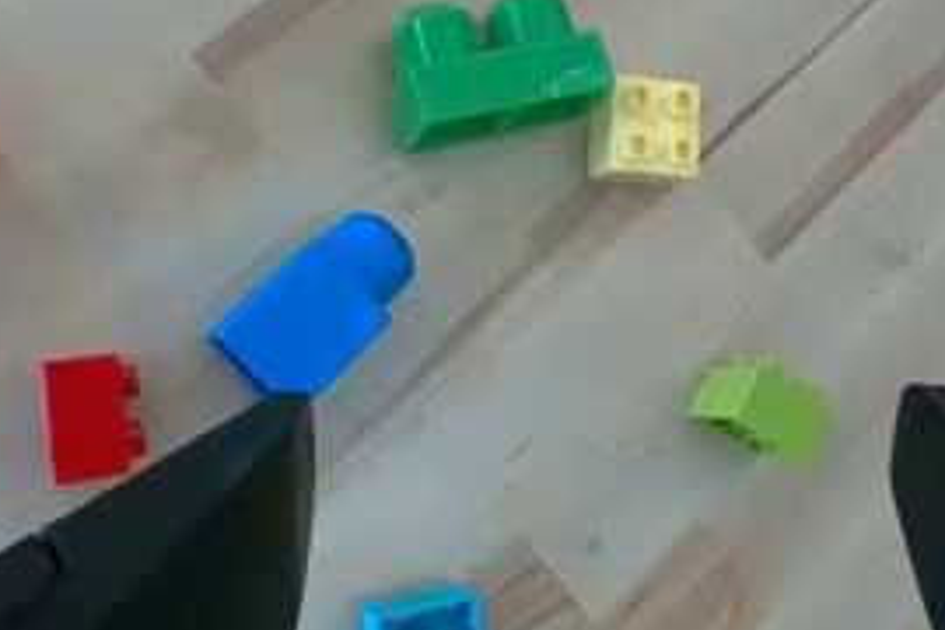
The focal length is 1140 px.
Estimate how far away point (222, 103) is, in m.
0.343
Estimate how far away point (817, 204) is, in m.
0.410
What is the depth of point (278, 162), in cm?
34.6
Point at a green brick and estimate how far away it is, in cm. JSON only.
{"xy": [757, 400], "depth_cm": 35.8}
